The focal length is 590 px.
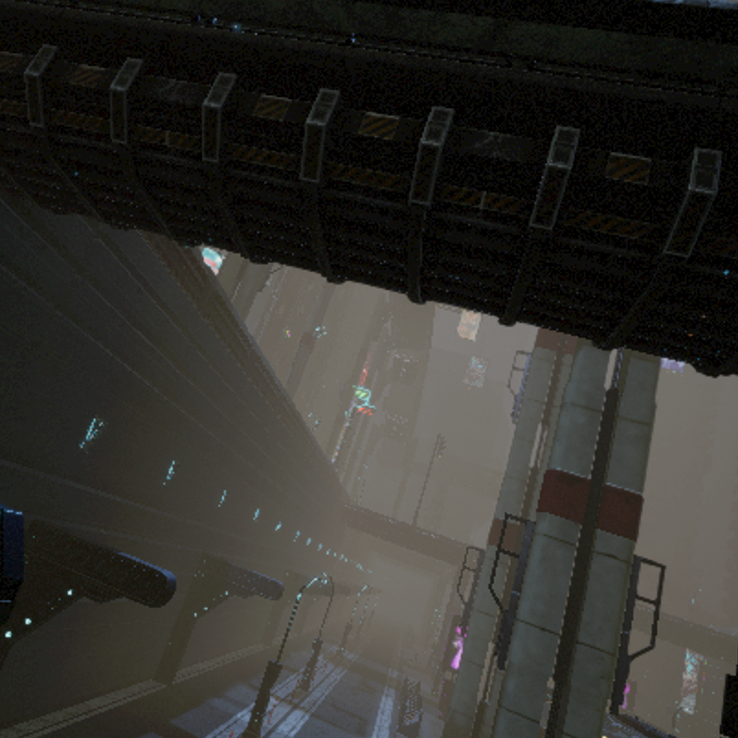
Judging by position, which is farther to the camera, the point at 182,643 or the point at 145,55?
the point at 182,643

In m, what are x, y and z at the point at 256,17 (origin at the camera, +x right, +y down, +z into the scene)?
(-1.45, -4.48, 7.13)

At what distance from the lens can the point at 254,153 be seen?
693 cm

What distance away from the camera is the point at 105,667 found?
19.0 meters

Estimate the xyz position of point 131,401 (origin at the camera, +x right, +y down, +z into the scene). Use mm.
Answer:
(-6520, 844, 15535)

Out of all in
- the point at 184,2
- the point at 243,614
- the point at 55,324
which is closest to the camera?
the point at 184,2

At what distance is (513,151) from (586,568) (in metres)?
11.0

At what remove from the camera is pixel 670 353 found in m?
7.97

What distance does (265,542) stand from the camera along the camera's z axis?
34.5m

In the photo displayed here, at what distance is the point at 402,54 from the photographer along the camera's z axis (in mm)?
6641

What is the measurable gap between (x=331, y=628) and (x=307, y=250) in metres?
64.5

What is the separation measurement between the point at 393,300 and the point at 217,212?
6650cm

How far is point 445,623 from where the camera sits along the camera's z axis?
55.9 meters

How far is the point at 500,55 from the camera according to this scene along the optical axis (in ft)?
22.1

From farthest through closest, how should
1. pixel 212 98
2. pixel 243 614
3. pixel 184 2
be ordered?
pixel 243 614 → pixel 184 2 → pixel 212 98

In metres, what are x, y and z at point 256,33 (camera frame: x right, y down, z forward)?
(-1.41, -4.14, 6.93)

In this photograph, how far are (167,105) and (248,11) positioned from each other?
5.12ft

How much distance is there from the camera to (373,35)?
6.93 meters

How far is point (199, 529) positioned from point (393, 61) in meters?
20.5

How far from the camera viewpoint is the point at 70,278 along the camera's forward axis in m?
11.8

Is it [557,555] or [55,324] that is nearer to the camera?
[55,324]

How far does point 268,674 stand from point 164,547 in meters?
5.83

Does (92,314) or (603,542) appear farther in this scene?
(603,542)
